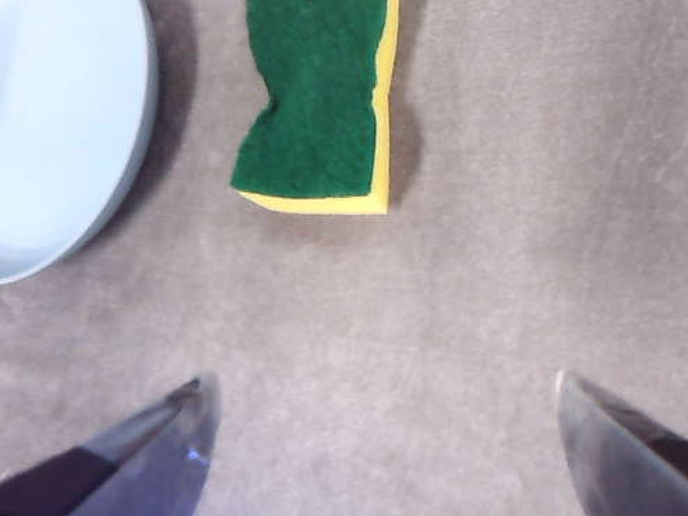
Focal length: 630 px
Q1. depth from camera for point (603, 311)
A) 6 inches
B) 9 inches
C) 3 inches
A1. B

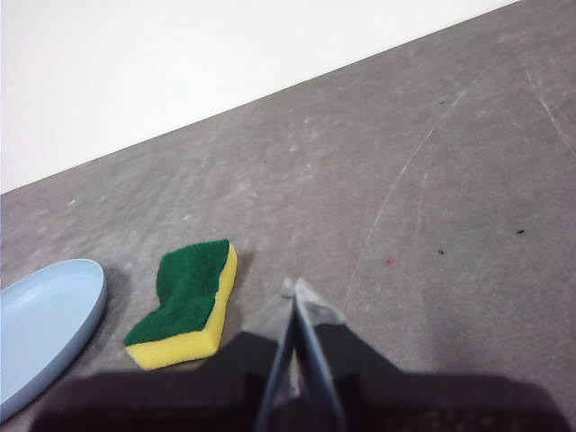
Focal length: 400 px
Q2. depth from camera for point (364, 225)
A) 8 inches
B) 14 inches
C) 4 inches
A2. B

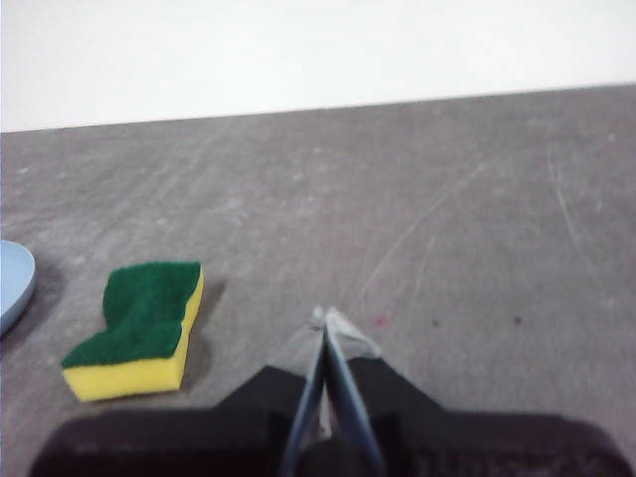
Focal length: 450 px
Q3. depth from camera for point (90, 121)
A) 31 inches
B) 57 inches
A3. A

